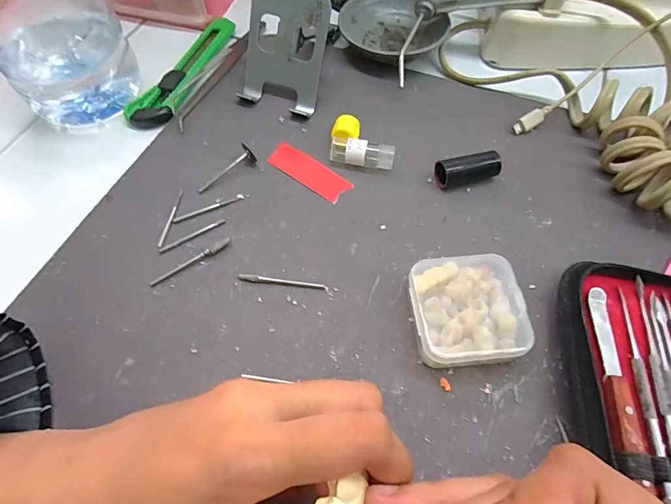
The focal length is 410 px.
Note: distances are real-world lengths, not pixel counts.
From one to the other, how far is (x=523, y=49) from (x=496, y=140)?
3.44 inches

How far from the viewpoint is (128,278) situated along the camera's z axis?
23.5cm

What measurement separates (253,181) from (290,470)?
0.19 metres

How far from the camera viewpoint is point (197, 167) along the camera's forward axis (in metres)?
0.28

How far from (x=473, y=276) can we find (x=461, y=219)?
2.06 inches

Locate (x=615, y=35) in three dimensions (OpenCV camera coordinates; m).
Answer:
(0.214, -0.166, 0.311)

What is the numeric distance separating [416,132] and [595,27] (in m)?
0.16

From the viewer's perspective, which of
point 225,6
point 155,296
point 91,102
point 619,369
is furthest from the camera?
point 225,6

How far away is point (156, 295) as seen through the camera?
0.759 feet

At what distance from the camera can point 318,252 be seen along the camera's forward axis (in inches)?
9.72

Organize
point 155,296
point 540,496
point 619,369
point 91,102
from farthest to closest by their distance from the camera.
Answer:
1. point 91,102
2. point 155,296
3. point 619,369
4. point 540,496

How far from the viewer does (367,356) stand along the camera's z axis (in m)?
0.21

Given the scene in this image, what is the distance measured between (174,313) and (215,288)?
26 millimetres

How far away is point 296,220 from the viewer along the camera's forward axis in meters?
0.26

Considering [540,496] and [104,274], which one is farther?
[104,274]

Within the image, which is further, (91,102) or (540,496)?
(91,102)

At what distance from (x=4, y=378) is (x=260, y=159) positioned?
0.19m

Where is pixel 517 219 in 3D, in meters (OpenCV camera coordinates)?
(0.116, -0.021, 0.257)

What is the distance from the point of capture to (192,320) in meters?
0.22

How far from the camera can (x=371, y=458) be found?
123mm

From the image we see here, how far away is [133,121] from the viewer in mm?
297

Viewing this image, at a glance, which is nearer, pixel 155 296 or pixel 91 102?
pixel 155 296

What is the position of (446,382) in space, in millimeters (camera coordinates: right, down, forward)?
(56, 66, 207)
